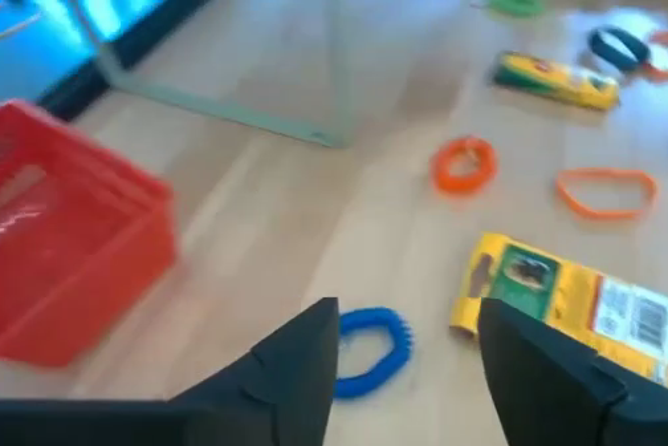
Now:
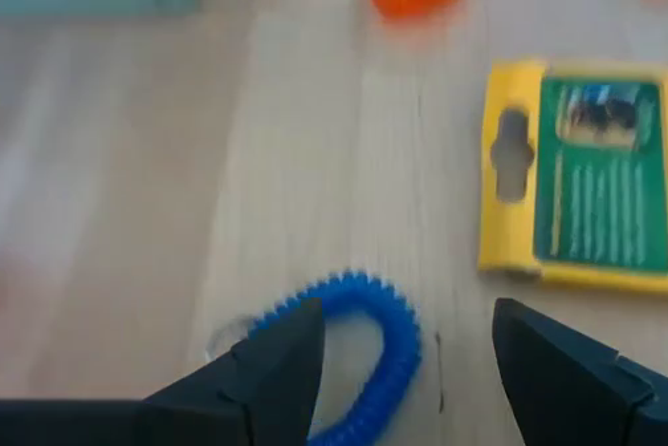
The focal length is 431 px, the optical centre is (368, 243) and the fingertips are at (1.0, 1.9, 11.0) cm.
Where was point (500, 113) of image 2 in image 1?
[480, 254]
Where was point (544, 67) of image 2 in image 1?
[507, 238]
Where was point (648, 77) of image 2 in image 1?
[555, 260]
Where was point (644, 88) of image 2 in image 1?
[551, 264]
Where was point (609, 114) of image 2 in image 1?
[530, 271]
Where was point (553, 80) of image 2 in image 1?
[511, 245]
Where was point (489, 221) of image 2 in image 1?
[461, 304]
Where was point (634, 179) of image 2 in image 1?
[533, 305]
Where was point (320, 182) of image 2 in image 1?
[380, 261]
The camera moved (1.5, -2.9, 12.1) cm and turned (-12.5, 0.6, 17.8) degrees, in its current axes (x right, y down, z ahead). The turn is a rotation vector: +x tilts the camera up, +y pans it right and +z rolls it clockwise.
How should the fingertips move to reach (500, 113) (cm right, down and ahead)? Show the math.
Match in image 1: (480, 254)
Lens distortion: small
Without the rotation = (480, 254) rotated by (12.5, -0.6, -17.8) degrees = (461, 125)
Parallax in x = 461 - 500 = -39 px
Pixels from centre = 461 - 368 = 93 px
Depth = (focal length * move right - pixels from centre * move ahead) / parallax = (431 * 1.5 - 93 * 12.1) / (-39) = (646.5 - 1125.3) / (-39) = -478.8 / (-39) = 12.3 cm
Right of the camera = (x - centre x) * depth / focal length = (500 - 368) * 12.3 / 431 = 3.8 cm
Down from the camera = (y - centre y) * depth / focal length = (113 - 243) * 12.3 / 431 = -3.7 cm
From the fingertips = (right, down, depth) - fingertips = (3.8, -3.7, 12.3) - (1.0, 1.9, 11.0) = (2.8, -5.6, 1.3) cm
Would the fingertips close on that exact spot? no
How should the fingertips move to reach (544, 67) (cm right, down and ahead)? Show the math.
Match in image 1: (507, 238)
Lens distortion: small
Without the rotation = (507, 238) rotated by (12.5, -0.6, -17.8) degrees = (484, 100)
Parallax in x = 484 - 544 = -60 px
Pixels from centre = 484 - 368 = 116 px
Depth = (focal length * move right - pixels from centre * move ahead) / parallax = (431 * 1.5 - 116 * 12.1) / (-60) = (646.5 - 1403.6) / (-60) = -757.1 / (-60) = 12.6 cm
Right of the camera = (x - centre x) * depth / focal length = (544 - 368) * 12.6 / 431 = 5.1 cm
Down from the camera = (y - centre y) * depth / focal length = (67 - 243) * 12.6 / 431 = -5.1 cm
From the fingertips = (right, down, depth) - fingertips = (5.1, -5.1, 12.6) - (1.0, 1.9, 11.0) = (4.1, -7.0, 1.6) cm
Would the fingertips close on that exact spot? no
